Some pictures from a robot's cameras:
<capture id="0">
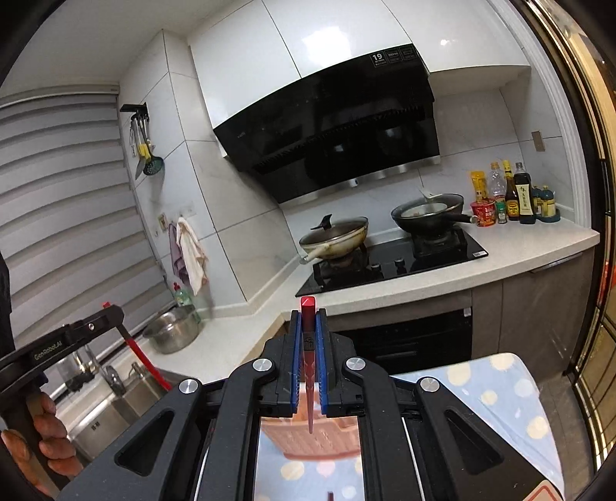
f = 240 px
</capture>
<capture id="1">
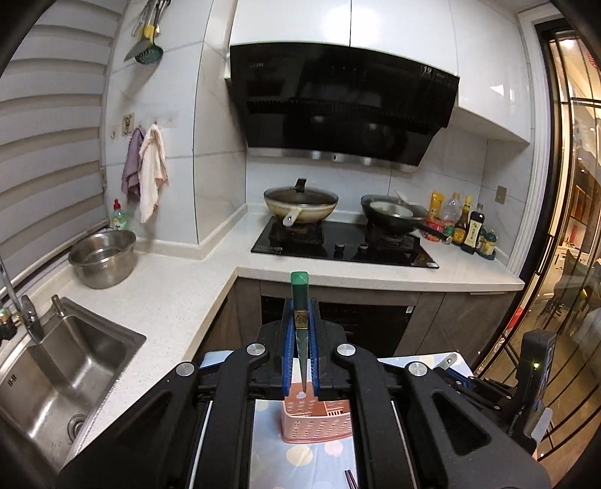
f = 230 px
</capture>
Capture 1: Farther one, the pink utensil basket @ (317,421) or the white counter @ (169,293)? white counter
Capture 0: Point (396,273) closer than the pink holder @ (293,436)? No.
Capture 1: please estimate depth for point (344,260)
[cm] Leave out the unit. 83.9
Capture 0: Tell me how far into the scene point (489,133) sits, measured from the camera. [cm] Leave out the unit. 84.0
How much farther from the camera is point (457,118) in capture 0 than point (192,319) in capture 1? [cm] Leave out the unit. 38.3
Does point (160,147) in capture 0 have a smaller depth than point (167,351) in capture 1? No.
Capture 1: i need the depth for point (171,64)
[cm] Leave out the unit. 49.3
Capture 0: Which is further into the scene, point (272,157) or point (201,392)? point (272,157)
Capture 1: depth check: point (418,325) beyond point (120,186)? Yes.
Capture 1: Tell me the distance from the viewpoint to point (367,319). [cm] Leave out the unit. 83.4
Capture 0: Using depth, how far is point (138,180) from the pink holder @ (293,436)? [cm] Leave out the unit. 123.0
